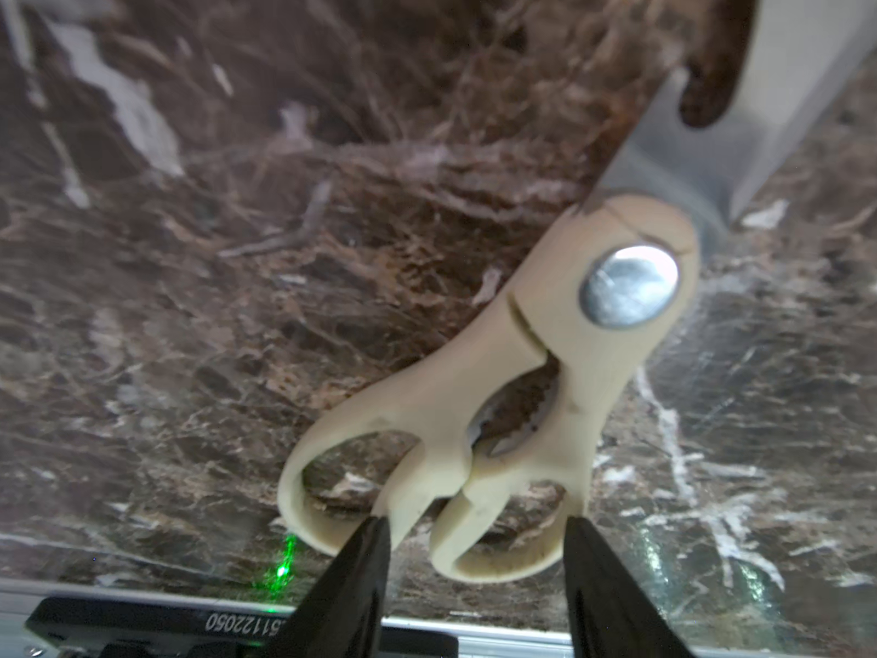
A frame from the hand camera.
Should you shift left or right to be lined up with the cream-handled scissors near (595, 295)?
Right.
